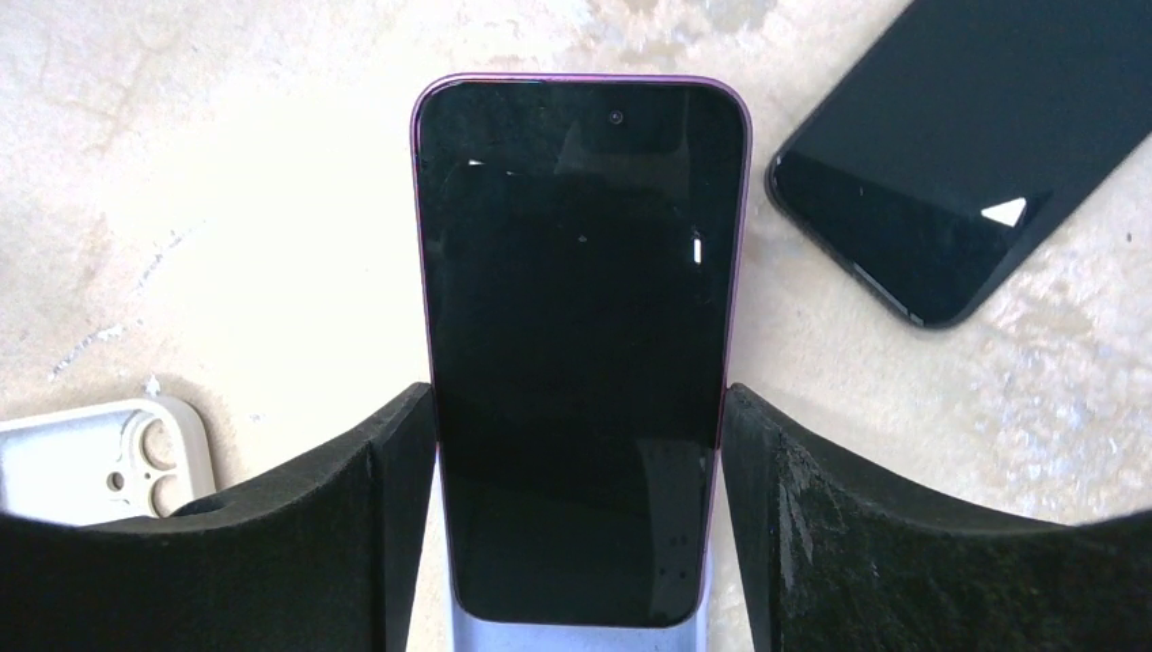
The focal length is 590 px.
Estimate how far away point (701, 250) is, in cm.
12.5
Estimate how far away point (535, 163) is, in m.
0.121
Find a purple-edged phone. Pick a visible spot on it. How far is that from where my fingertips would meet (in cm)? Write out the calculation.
Where the fingertips would meet: at (580, 396), depth ≈ 15.0 cm
Purple-edged phone: at (584, 300), depth ≈ 12.9 cm
Ahead = object depth − fingertip depth = 12.9 − 15.0 = -2.1 cm
Right of the fingertips ≈ 0.1 cm
Down from the fingertips ≈ -2.3 cm
Total distance = √(ahead² + right² + down²) = √((-2.1)² + 0.1² + (-2.3)²) = 3.1 cm
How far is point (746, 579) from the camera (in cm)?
12.4
